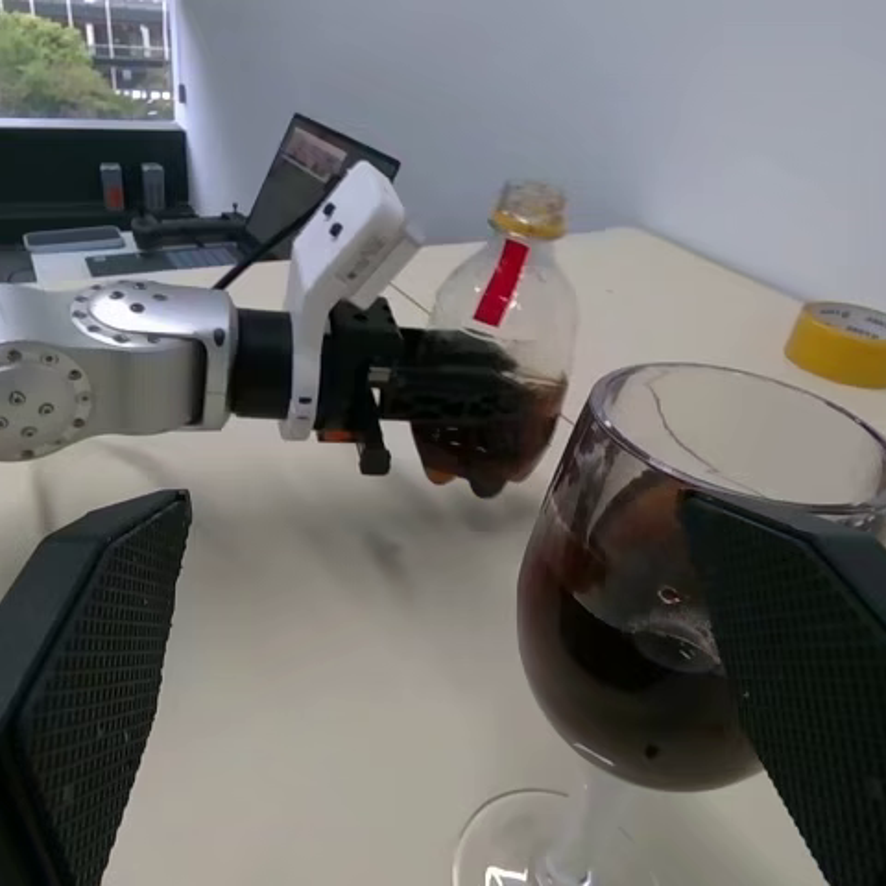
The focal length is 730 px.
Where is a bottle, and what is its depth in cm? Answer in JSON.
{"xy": [502, 323], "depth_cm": 32.7}
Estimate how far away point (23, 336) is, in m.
0.264
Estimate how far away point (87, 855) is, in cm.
6.8
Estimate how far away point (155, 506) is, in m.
0.093
